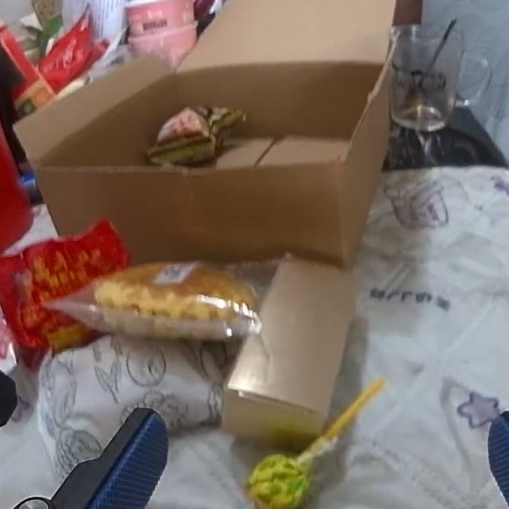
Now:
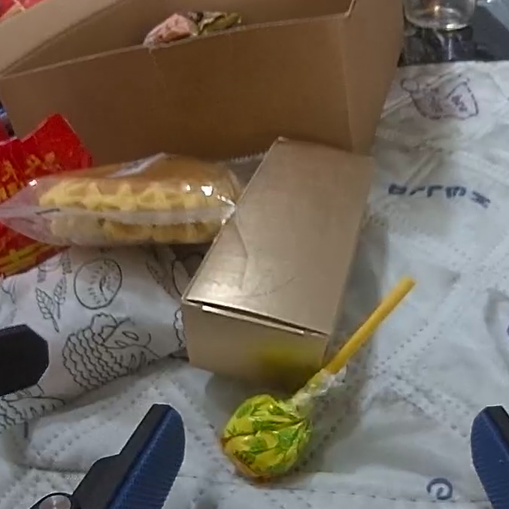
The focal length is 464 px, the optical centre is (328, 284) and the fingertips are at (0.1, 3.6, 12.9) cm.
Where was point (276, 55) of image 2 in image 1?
[286, 188]
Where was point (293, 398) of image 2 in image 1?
[299, 457]
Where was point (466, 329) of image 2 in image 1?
[425, 408]
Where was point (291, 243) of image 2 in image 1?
[299, 347]
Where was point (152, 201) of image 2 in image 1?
[193, 309]
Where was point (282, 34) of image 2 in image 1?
[292, 174]
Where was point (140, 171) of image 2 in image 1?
[180, 281]
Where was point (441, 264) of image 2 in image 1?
[409, 358]
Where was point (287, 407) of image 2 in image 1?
[295, 463]
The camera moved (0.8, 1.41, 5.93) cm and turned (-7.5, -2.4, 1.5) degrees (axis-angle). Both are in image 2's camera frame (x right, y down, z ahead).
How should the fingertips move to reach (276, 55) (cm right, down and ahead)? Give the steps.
Match in image 1: (286, 188)
Lens distortion: too large to triangulate
Depth ~ 17.9 cm
Right of the camera ~ -2.2 cm
Down from the camera ~ -9.7 cm
From the fingertips = (right, down, depth) - fingertips = (-2.2, -9.7, 17.9) - (0.1, 3.6, 12.9) = (-2.3, -13.3, 5.0) cm
Between the fingers? no
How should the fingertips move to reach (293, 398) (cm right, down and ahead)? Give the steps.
Match in image 1: (299, 457)
Lens distortion: small
Corrected for the turn = (299, 457) rotated by (7.5, 2.4, -1.5) degrees = (323, 391)
Parallax in x = 323 - 293 = 30 px
Pixels from centre = 323 - 328 = -5 px
Depth = (focal length * move right - pixels from centre * move ahead) / parallax = (464 * 0.8 - (-5) * 5.93) / 30 = (371.2 - (-29.65)) / 30 = 400.85 / 30 = 13.4 cm
Right of the camera = (x - centre x) * depth / focal length = (293 - 328) * 13.4 / 464 = -1.0 cm
Down from the camera = (y - centre y) * depth / focal length = (398 - 284) * 13.4 / 464 = 3.3 cm
From the fingertips = (right, down, depth) - fingertips = (-1.0, 3.3, 13.4) - (0.1, 3.6, 12.9) = (-1.1, -0.3, 0.5) cm
Between the fingers? maybe
